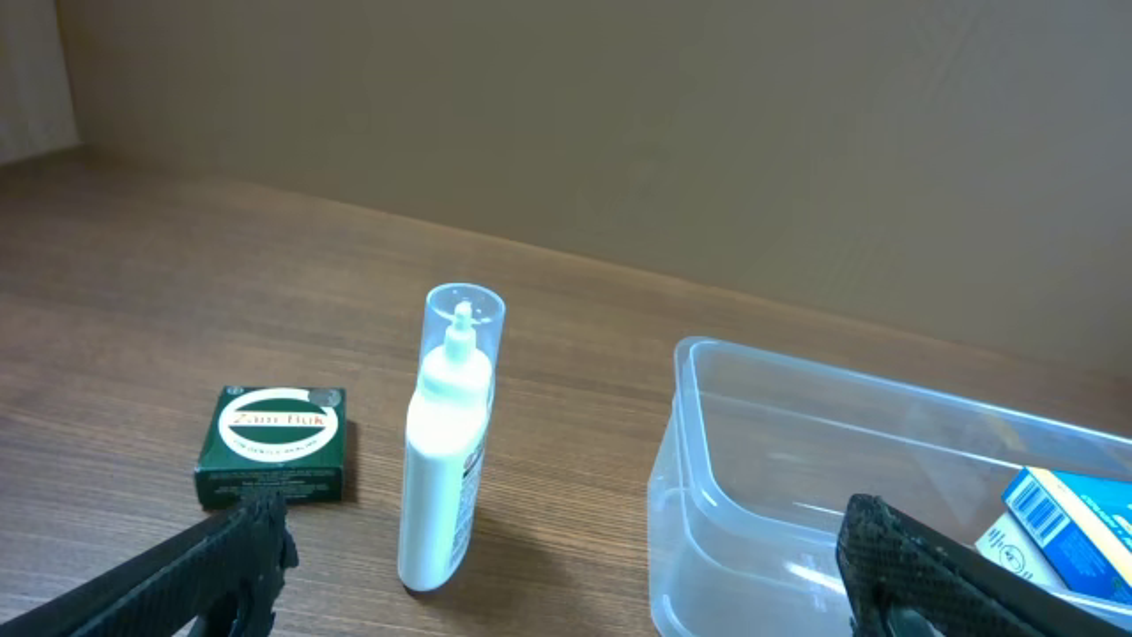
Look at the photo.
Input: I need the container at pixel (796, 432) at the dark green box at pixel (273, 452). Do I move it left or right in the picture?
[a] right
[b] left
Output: [b] left
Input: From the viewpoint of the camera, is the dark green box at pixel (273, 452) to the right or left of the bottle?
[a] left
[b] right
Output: [a] left
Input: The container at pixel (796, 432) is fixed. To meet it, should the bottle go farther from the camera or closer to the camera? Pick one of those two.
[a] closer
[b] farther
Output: [b] farther
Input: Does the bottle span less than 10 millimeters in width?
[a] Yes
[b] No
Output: [b] No
